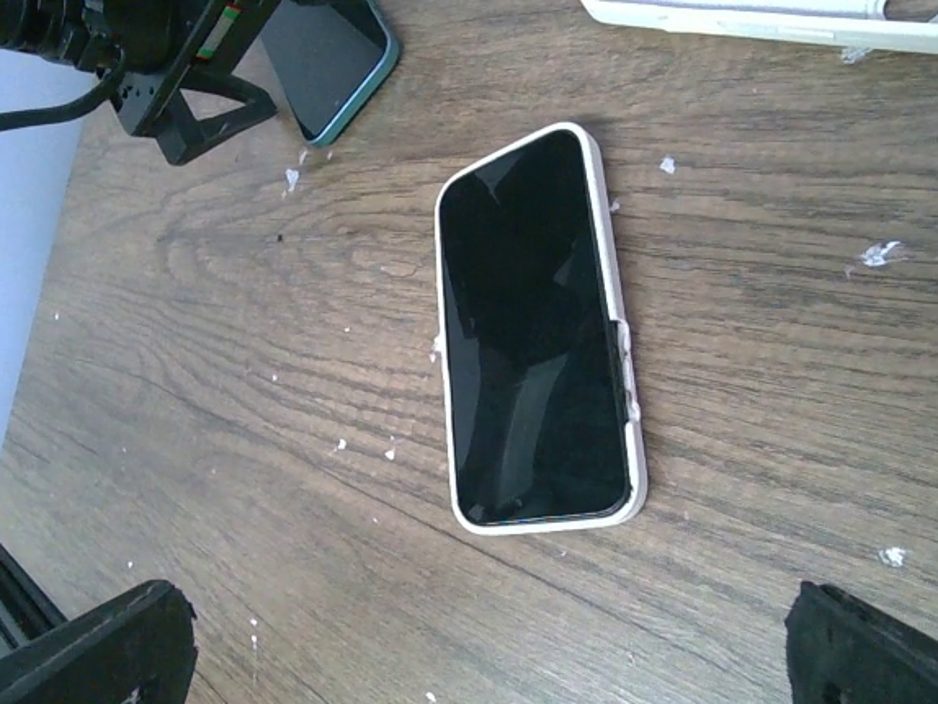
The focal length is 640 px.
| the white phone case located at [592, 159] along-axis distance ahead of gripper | 18 cm |
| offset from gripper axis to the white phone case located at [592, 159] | 4 cm right / 5 cm up |
